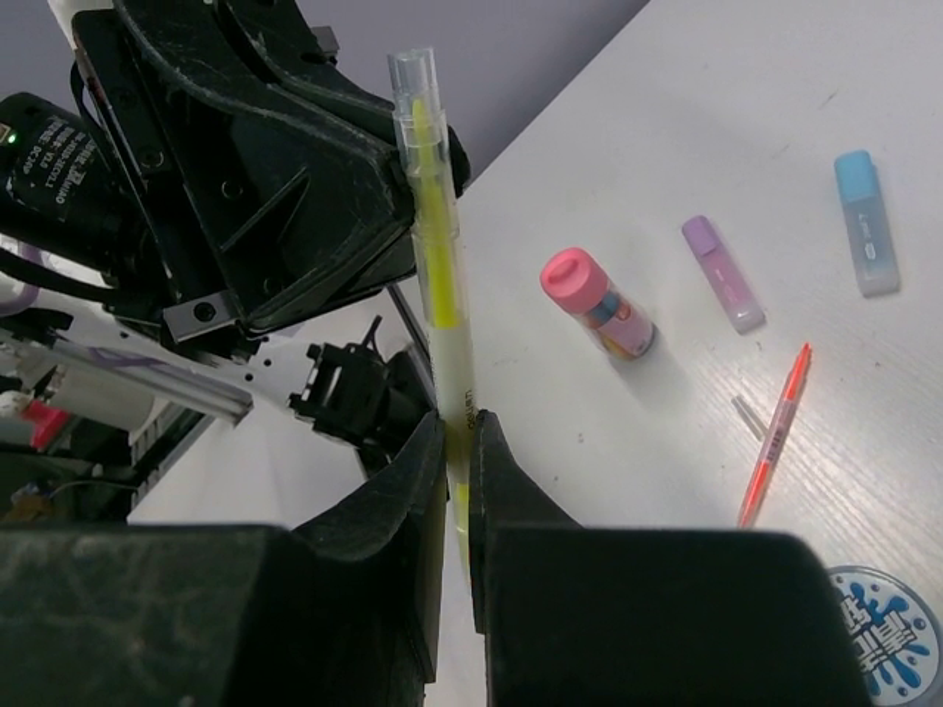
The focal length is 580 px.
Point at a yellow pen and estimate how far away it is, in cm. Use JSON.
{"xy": [417, 114], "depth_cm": 10.7}
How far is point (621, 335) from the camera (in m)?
0.464
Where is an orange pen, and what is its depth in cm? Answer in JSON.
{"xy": [787, 405], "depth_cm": 40.2}
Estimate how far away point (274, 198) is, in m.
0.144
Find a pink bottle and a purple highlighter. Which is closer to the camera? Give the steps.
Pink bottle: pixel (575, 280), depth ≈ 41.3 cm
Purple highlighter: pixel (734, 295), depth ≈ 45.5 cm
Compare the depths: 41.3 < 45.5
Closer to the camera: pink bottle
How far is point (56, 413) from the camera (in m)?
1.247
